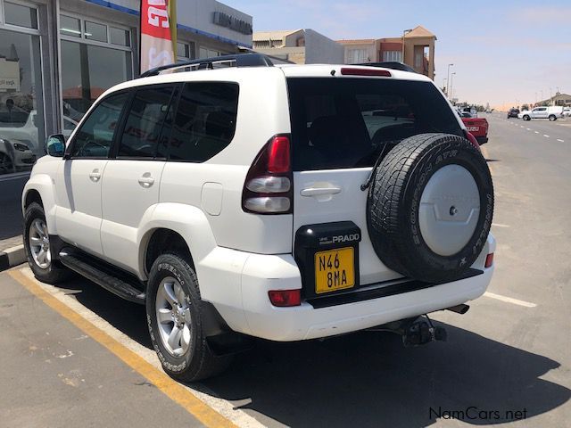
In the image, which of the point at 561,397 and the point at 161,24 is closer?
the point at 561,397

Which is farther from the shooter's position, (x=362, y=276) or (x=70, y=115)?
(x=70, y=115)

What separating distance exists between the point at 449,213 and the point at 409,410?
1.17 meters

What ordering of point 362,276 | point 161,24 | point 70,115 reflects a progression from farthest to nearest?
point 70,115
point 161,24
point 362,276

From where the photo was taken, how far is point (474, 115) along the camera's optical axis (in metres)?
22.8

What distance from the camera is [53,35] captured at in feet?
37.9

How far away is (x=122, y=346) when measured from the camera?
416 centimetres

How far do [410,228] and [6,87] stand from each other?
1029cm

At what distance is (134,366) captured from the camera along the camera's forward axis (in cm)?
383

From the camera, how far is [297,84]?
319 centimetres

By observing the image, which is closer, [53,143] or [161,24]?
[53,143]

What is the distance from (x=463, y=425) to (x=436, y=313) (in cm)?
182

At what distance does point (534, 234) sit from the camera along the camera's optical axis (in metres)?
8.13

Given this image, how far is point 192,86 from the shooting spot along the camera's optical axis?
12.0 feet

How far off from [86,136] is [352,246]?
2767 mm

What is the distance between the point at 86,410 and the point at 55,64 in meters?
10.1

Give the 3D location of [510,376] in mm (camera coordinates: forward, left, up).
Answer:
(3746, -1494, -1080)

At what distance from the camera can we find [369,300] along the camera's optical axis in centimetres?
309

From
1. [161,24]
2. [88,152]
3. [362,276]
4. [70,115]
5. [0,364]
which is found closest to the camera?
[362,276]

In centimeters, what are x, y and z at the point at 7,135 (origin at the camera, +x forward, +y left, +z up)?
(1105, 544, 153)

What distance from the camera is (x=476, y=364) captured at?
393 cm

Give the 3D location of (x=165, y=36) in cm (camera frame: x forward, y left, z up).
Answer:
(959, 204, 302)

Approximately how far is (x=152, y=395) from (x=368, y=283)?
148cm
